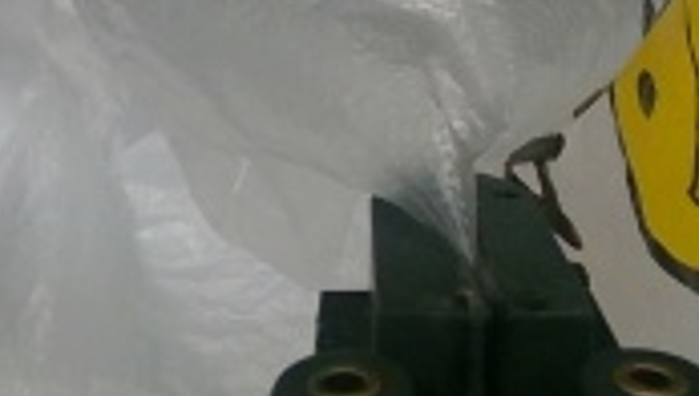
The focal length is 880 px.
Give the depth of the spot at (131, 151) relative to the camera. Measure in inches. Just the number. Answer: 11.8
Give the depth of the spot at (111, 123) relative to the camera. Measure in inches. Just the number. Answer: 12.1
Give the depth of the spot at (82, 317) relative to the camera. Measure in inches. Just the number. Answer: 10.7
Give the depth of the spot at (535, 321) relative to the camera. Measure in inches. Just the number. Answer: 3.1
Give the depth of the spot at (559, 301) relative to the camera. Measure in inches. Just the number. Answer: 3.1
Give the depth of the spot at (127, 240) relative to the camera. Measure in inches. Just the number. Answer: 11.3
